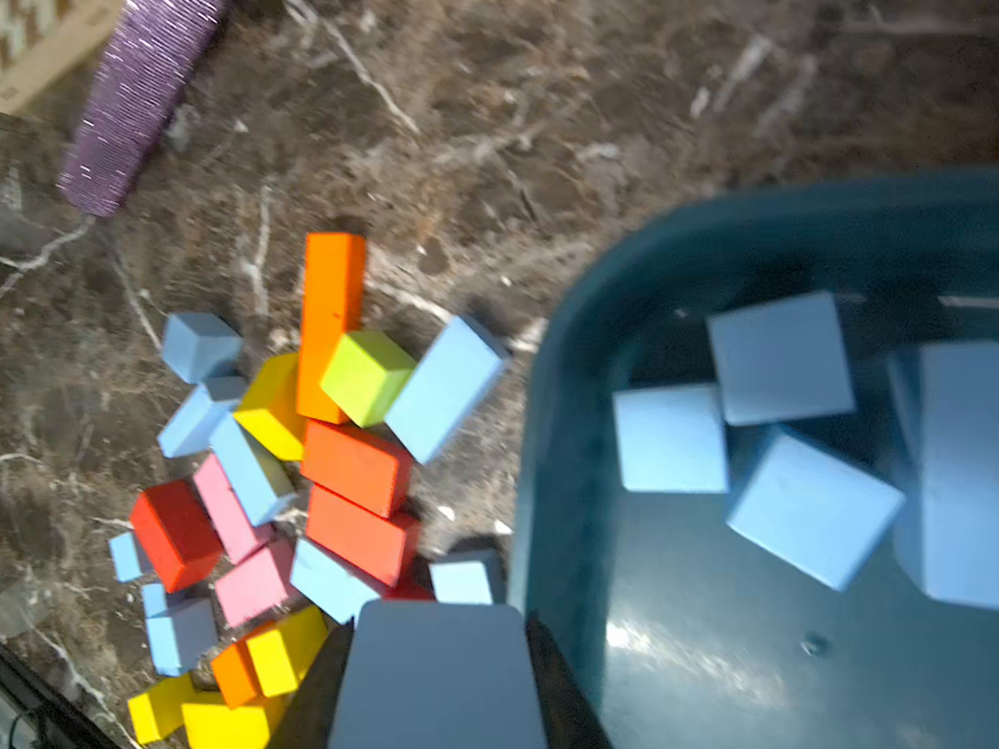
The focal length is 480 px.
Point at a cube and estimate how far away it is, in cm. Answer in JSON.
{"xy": [817, 512], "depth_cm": 13.2}
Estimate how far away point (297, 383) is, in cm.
26.7
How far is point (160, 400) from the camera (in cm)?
35.0
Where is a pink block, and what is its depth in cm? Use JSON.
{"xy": [244, 538], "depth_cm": 28.7}
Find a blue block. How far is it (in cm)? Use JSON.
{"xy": [463, 363], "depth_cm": 20.6}
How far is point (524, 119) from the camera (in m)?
0.202
